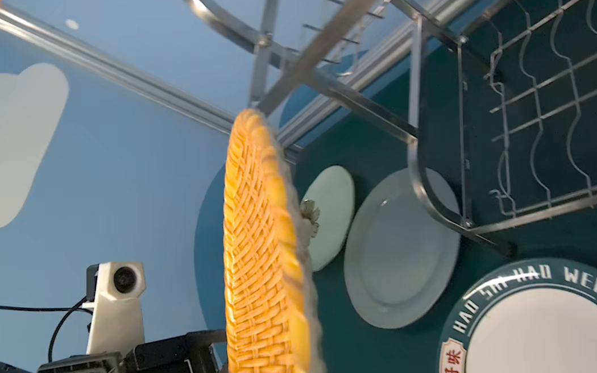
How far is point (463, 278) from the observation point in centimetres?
45.7

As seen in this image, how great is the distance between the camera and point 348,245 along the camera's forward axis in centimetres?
63.9

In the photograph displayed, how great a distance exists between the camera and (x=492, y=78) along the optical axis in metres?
0.506

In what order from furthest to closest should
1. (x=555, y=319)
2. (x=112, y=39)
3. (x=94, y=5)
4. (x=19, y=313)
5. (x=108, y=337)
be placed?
(x=112, y=39), (x=94, y=5), (x=19, y=313), (x=555, y=319), (x=108, y=337)

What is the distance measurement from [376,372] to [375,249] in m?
0.170

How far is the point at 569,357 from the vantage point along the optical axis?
327 millimetres

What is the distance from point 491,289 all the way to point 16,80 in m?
0.846

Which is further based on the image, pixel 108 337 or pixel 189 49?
pixel 189 49

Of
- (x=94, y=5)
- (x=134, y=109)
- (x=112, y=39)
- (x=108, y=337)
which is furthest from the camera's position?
(x=134, y=109)

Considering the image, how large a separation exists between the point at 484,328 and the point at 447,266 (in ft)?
0.265

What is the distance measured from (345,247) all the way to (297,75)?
0.487 m

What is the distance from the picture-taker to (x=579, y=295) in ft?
1.101

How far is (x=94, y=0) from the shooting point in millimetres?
686

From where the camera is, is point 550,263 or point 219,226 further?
point 219,226

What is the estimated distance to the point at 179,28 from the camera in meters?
0.714

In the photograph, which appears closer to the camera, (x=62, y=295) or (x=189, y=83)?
(x=62, y=295)

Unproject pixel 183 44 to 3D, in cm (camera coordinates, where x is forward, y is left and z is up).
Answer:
(74.6, 21.6, 24.8)

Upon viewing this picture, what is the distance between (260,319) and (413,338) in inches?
15.45

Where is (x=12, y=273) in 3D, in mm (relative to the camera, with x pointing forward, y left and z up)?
(641, 481, -139)

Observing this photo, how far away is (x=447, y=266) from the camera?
459 mm

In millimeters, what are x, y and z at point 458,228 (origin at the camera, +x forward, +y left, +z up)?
(385, -163, -41)

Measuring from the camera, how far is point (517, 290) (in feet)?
1.259

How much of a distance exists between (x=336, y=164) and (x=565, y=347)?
52.4cm
